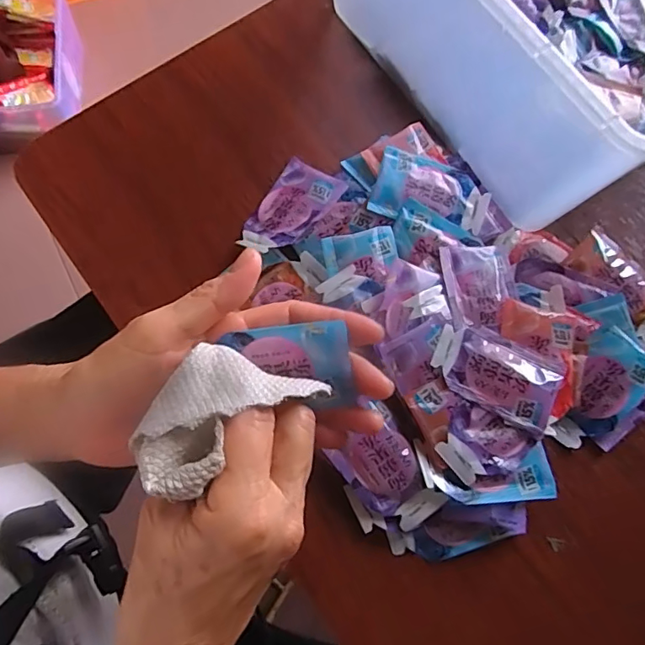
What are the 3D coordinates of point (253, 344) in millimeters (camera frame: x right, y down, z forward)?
(-34, 11, 245)

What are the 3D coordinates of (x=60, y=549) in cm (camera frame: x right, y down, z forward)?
(-16.3, 14.1, 31.5)

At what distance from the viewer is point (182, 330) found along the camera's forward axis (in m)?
0.228

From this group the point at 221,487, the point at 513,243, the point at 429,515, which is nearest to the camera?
the point at 221,487

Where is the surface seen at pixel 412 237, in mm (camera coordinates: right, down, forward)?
(59, -56, 336)

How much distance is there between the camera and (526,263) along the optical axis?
0.340 m

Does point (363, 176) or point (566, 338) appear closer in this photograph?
point (566, 338)

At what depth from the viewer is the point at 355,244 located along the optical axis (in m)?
0.329

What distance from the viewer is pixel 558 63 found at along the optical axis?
22.0 cm

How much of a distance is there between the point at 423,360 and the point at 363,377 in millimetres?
69

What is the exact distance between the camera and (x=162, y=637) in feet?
0.650

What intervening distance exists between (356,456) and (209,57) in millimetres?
317

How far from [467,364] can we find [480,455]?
0.054 metres

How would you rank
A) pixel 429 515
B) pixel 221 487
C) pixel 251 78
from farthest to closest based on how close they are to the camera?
1. pixel 251 78
2. pixel 429 515
3. pixel 221 487

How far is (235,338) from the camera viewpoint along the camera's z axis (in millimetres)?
245

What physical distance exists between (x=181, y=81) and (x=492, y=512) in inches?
14.60

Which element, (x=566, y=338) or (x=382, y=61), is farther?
(x=382, y=61)

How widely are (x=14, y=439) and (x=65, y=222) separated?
0.167m

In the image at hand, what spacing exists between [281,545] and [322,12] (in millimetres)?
394

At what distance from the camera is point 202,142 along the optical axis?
1.239 feet

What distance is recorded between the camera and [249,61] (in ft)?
1.273

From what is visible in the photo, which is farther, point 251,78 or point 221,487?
point 251,78

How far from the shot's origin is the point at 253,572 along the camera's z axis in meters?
0.204
